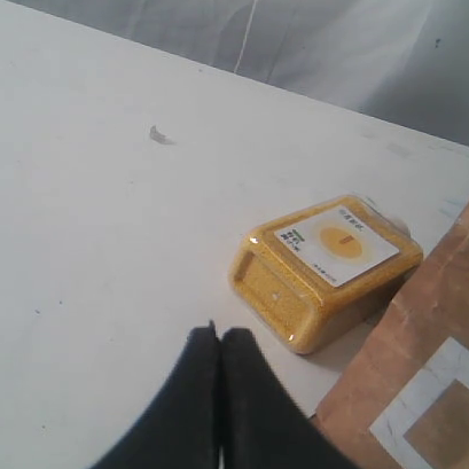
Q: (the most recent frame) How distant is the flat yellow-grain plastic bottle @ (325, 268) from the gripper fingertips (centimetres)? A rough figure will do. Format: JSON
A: {"result_cm": 26}
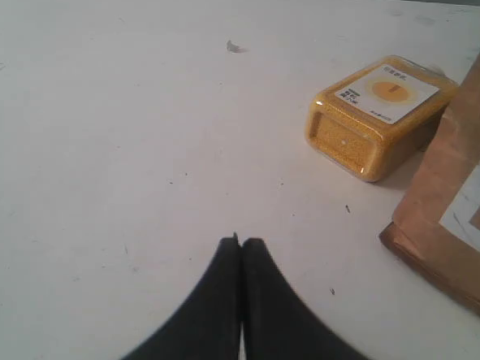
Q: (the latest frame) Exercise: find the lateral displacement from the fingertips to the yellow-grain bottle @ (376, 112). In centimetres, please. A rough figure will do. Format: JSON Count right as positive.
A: {"right_cm": 11}
